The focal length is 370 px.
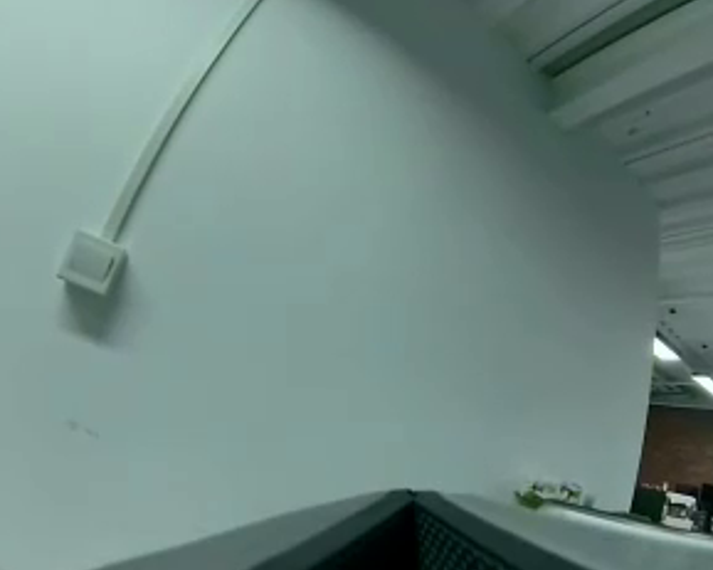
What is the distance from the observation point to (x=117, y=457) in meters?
0.535

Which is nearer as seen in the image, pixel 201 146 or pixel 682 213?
pixel 201 146

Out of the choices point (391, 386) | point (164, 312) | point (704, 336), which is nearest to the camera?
point (164, 312)

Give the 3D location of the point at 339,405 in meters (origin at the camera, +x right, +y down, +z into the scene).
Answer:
(-0.037, 0.238, 0.713)

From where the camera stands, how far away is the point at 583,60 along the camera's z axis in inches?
41.90

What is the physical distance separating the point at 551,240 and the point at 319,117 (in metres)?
0.771

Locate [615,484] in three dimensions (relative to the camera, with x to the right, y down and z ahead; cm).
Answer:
(96.2, 75.6, 108.5)

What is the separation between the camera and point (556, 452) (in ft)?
3.140

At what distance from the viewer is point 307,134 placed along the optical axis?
2.481 ft

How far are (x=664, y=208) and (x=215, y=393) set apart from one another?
2.074 meters

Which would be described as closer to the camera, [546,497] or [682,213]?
[546,497]

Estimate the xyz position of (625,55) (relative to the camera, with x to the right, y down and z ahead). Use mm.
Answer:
(853, -776, 930)

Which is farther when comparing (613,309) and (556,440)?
(613,309)

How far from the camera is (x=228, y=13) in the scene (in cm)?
70.5

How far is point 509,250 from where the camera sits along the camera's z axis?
966mm

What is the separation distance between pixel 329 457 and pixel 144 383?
0.365 metres

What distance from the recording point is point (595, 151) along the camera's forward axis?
4.169ft

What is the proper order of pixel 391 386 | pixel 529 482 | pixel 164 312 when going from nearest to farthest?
pixel 164 312 < pixel 391 386 < pixel 529 482

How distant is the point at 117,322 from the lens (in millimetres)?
569

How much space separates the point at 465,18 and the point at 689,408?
197.50 inches

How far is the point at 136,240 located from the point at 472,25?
1.155 meters

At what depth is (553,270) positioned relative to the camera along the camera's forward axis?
3.426 ft

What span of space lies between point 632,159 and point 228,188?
163.4 cm
